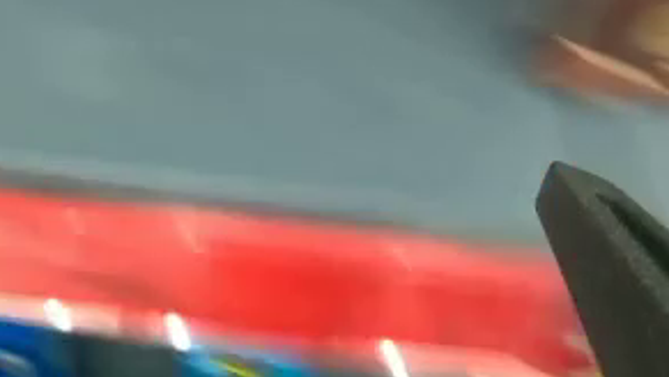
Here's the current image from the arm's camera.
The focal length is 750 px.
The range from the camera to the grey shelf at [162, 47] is 9.3 inches.
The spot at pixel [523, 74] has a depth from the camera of 9.8 inches.
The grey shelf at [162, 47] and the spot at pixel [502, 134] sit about 4.2 inches from each other.
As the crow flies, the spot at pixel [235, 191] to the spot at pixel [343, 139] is 1.4 inches.
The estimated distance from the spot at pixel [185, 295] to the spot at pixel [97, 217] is 1.5 inches.
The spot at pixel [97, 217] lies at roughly 8.3 inches from the camera.
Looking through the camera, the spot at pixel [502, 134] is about 9.1 inches away.
